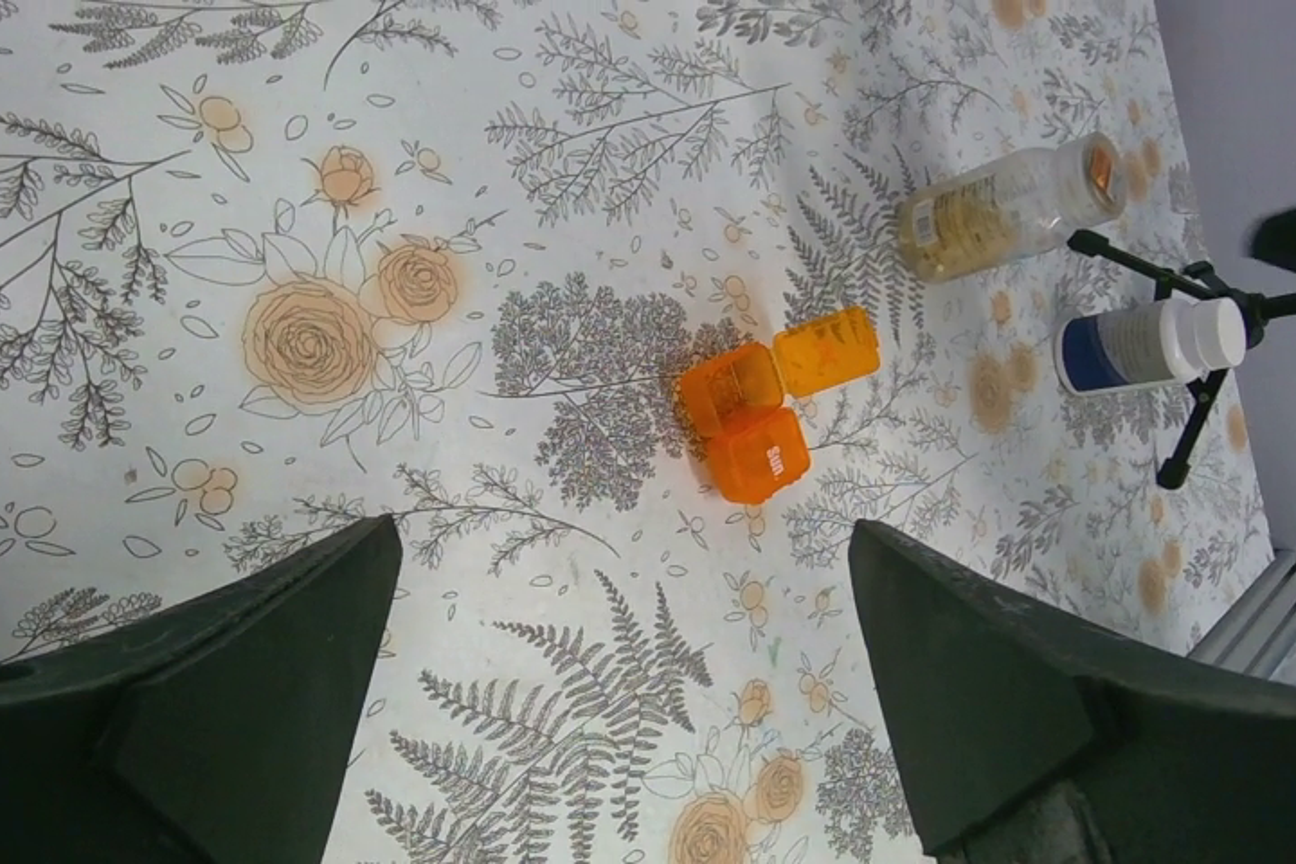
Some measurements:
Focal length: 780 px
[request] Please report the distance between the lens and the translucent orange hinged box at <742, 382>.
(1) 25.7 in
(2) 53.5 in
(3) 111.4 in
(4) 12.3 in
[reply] (4) 12.3 in
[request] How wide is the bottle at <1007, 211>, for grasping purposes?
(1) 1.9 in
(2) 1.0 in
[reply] (1) 1.9 in
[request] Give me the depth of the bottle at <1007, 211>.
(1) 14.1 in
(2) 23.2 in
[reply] (1) 14.1 in
